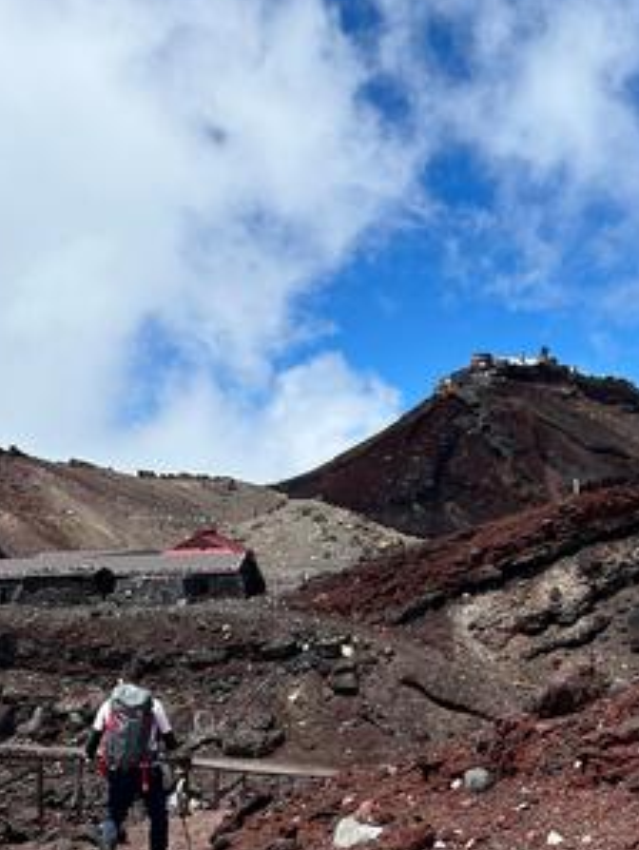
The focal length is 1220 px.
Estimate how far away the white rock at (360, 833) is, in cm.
837.9
